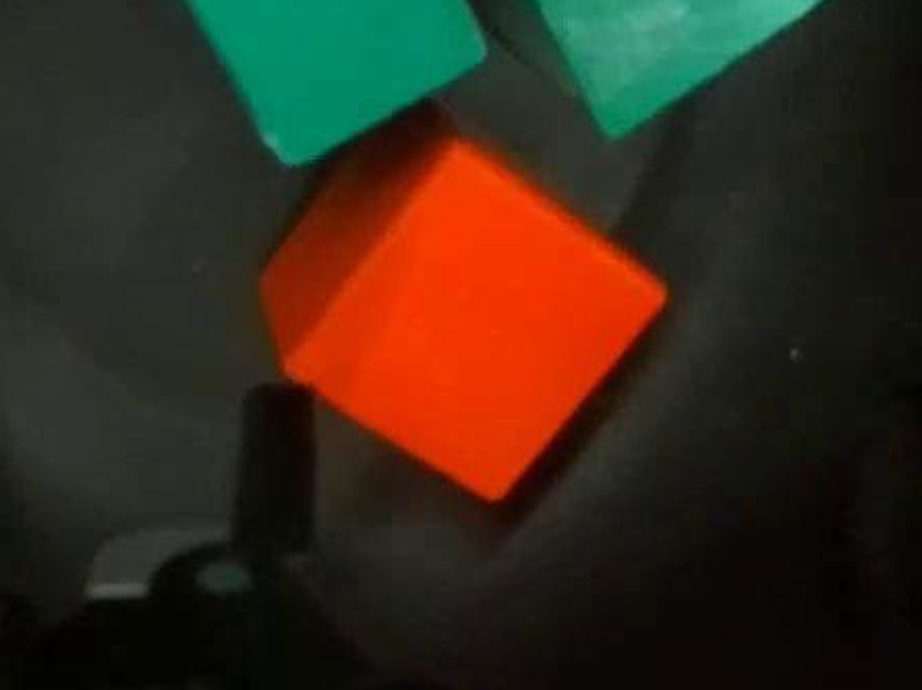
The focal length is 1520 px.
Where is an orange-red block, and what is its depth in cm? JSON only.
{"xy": [465, 305], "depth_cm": 16.7}
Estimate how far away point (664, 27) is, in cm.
14.1
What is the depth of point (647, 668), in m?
0.184
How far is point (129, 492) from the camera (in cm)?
19.9
